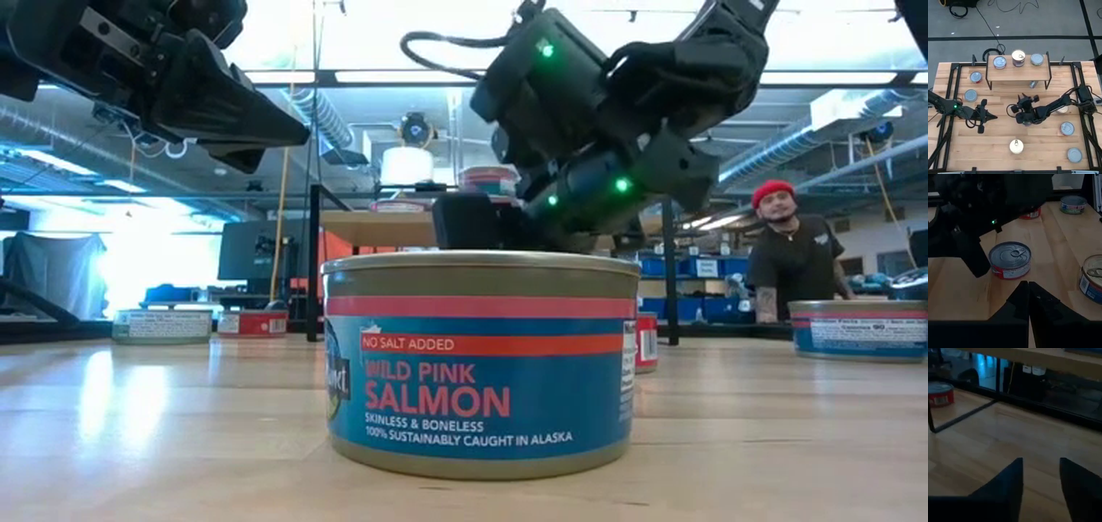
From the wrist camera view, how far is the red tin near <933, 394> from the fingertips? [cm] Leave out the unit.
32.2
